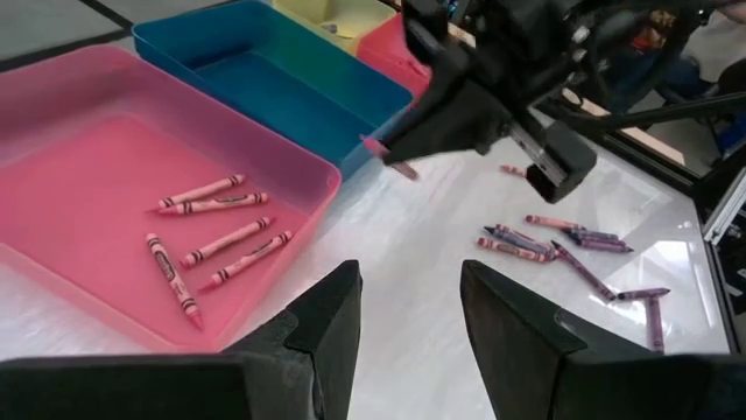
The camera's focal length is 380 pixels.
Prompt: If you want to line up with the red crayon at pixel (188, 302), is it a left or a right move? Reply in plain English.
Response: It's left for the red crayon at pixel (188, 302).

Prompt: How far forward must the end effector still travel before its fingertips draw even with the red crayon at pixel (188, 302)? Reply in plain English.
Response: Still 14 cm.

